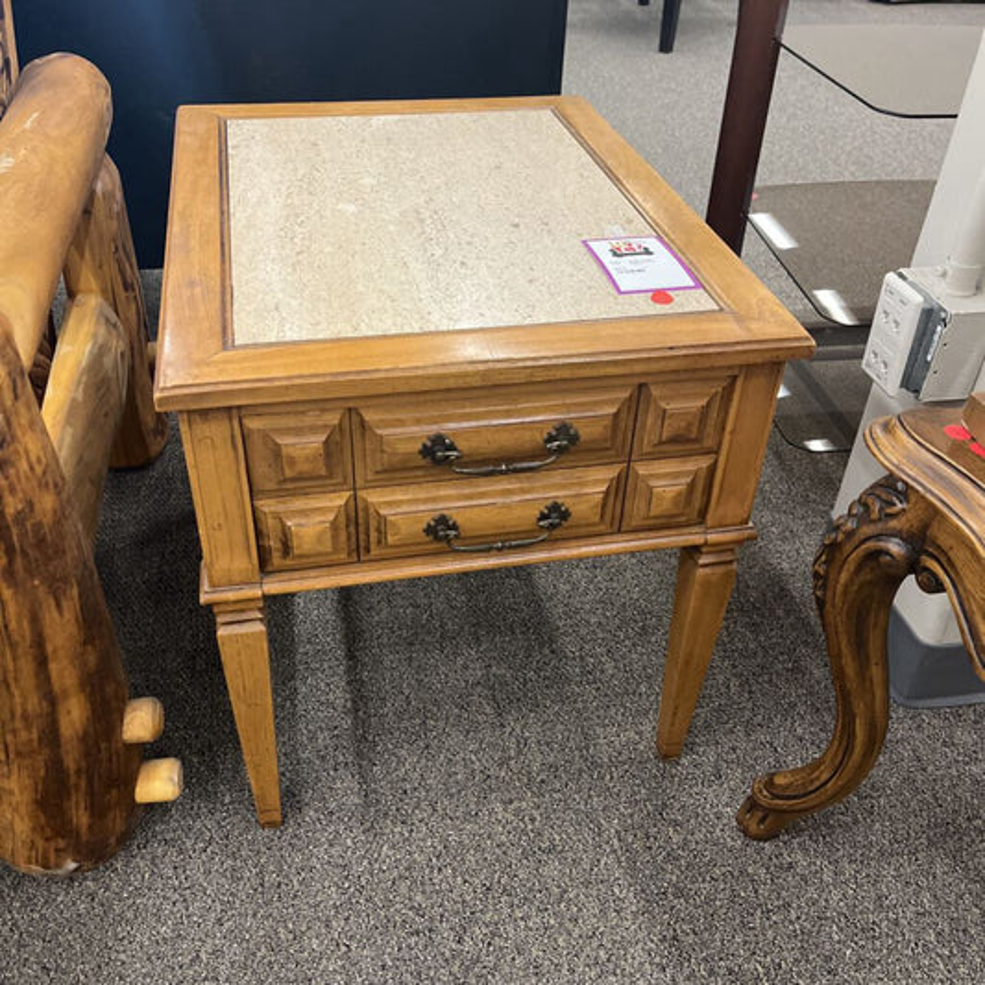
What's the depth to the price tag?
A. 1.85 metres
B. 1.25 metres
B. 1.25 metres
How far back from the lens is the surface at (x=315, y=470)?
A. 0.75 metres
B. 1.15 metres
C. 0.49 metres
B. 1.15 metres
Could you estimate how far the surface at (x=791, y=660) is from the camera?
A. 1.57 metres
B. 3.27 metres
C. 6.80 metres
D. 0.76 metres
A. 1.57 metres
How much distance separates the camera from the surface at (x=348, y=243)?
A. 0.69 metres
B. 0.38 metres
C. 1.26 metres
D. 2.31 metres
C. 1.26 metres
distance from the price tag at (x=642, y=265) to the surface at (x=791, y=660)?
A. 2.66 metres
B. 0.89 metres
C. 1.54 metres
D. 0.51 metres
D. 0.51 metres
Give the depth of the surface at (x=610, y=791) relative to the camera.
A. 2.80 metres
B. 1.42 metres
B. 1.42 metres
